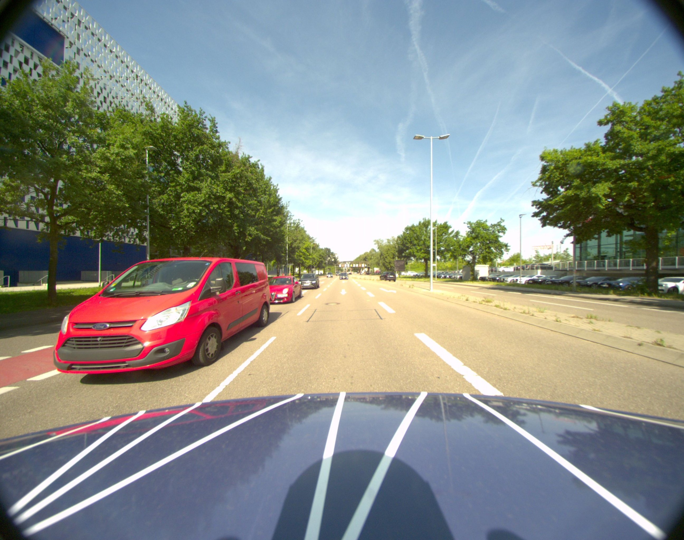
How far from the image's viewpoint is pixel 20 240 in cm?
2078

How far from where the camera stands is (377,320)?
808 cm

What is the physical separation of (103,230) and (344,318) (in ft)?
63.6

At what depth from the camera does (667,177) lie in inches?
469

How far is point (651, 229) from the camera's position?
14.4 meters

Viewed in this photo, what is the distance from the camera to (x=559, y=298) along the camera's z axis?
15.5 m

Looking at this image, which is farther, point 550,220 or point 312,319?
point 550,220

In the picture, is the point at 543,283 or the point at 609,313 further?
the point at 543,283

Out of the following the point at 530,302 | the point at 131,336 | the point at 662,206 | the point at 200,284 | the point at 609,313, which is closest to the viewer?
the point at 131,336

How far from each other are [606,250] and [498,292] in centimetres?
5312

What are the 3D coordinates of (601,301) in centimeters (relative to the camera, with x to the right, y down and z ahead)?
(1508, 170, 1407)

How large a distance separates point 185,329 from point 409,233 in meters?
58.1

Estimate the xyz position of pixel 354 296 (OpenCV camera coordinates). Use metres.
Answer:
(0.71, 1.61, 16.02)

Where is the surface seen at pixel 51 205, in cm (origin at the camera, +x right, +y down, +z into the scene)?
(-1681, -386, 1382)

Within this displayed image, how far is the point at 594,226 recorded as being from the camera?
55.3ft

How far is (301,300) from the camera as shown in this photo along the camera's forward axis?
14.8 metres

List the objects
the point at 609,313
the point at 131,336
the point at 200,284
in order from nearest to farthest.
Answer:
the point at 131,336, the point at 200,284, the point at 609,313

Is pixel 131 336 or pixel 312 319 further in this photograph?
pixel 312 319

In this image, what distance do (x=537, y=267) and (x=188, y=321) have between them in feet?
196

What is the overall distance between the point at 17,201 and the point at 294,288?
47.1 feet

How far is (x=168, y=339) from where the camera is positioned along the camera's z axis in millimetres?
3416

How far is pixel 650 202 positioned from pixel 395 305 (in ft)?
57.0

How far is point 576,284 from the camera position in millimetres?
21862
